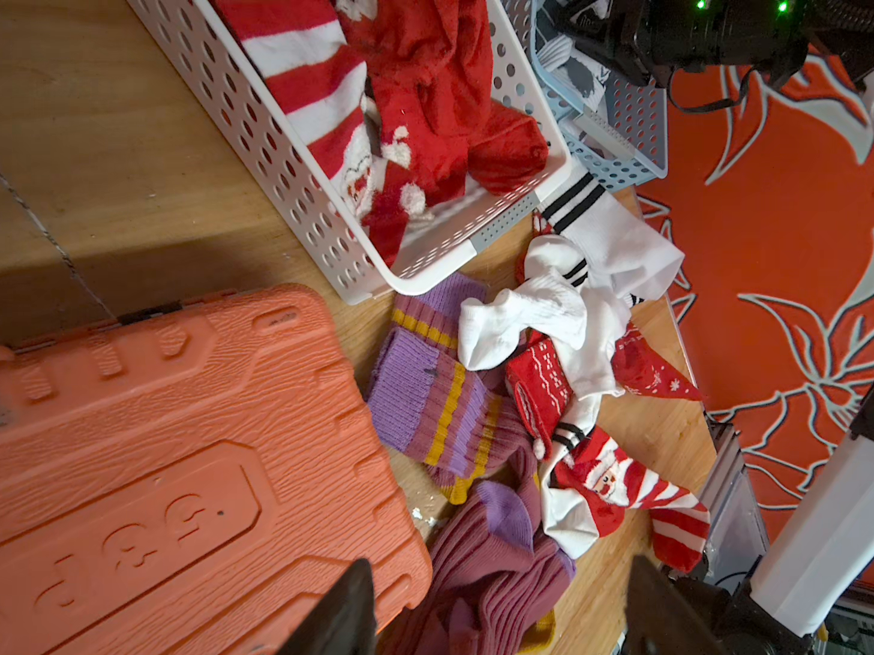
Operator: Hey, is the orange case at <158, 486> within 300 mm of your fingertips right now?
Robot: yes
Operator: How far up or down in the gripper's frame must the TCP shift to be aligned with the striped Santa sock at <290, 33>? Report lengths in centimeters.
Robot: 12.9 cm up
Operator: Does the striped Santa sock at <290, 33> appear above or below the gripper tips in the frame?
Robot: above
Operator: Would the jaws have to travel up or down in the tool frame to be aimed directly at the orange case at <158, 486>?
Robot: down
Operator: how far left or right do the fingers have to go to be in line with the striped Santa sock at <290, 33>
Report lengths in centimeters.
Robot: 10.6 cm to the left
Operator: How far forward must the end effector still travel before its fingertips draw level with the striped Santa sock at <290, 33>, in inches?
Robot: 7.4 in
